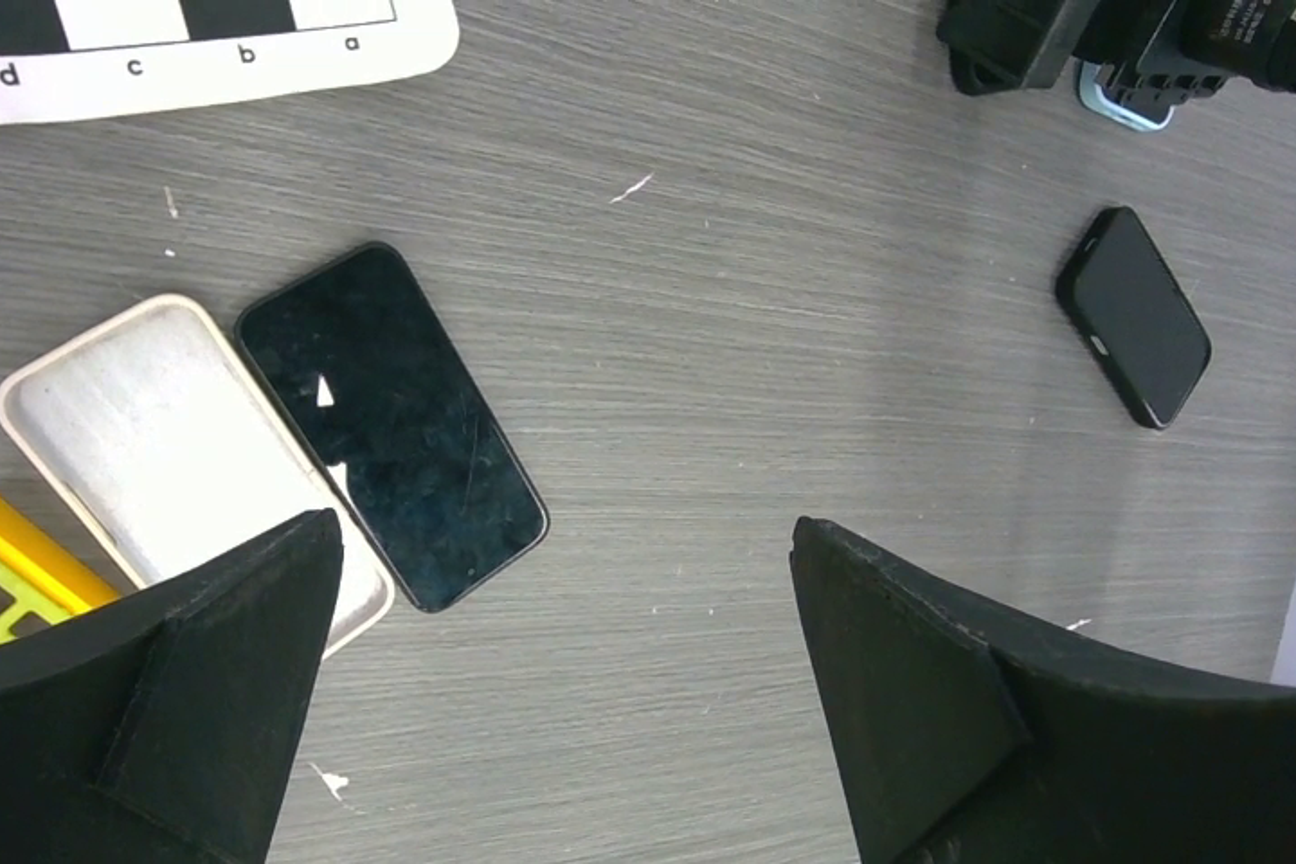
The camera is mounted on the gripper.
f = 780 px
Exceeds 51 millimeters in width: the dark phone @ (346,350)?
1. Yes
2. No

1

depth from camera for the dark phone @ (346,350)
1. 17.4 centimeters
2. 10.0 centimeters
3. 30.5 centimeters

3

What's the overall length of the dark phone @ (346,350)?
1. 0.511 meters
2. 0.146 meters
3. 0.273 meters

2

